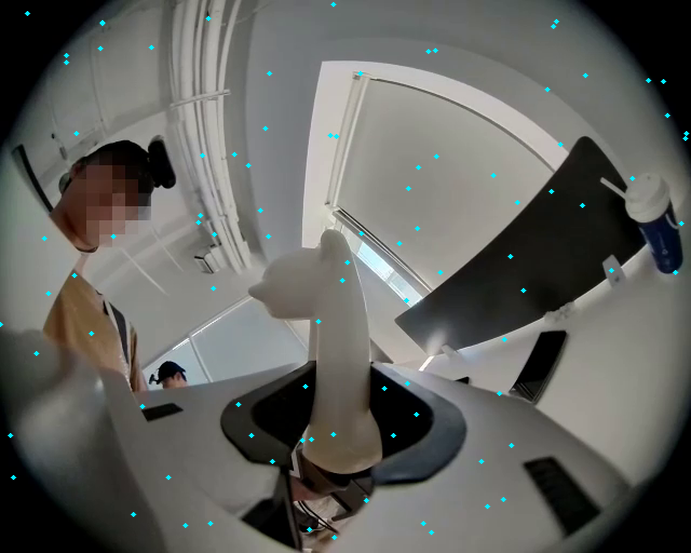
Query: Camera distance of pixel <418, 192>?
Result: 57.6cm
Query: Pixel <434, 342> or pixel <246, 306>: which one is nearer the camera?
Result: pixel <434, 342>
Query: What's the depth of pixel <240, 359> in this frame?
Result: 160.8cm
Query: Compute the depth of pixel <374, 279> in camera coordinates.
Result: 96.9cm
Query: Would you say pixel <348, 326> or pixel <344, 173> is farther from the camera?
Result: pixel <344, 173>
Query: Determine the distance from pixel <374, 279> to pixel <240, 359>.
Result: 180.2cm
